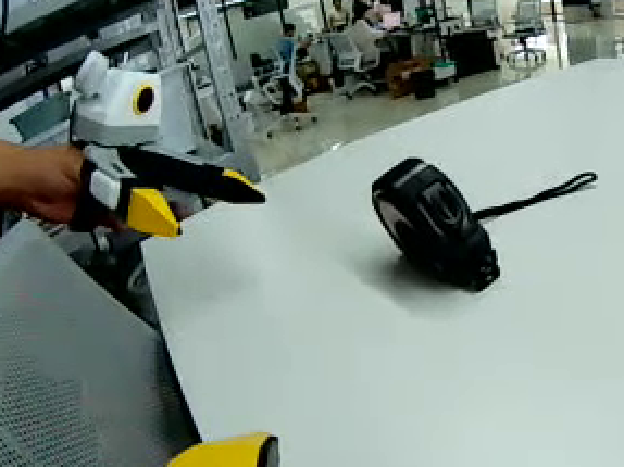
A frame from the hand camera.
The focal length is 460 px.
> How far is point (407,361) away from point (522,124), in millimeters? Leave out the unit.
493
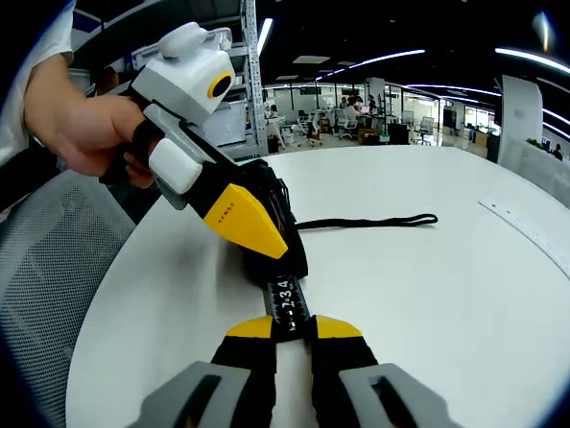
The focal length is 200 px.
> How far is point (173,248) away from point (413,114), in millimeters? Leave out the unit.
6147
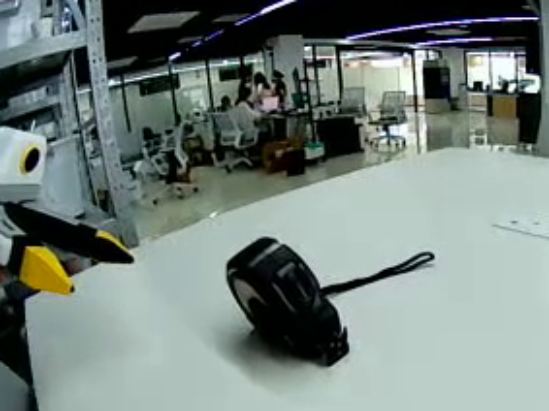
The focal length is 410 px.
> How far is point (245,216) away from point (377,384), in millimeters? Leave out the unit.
504
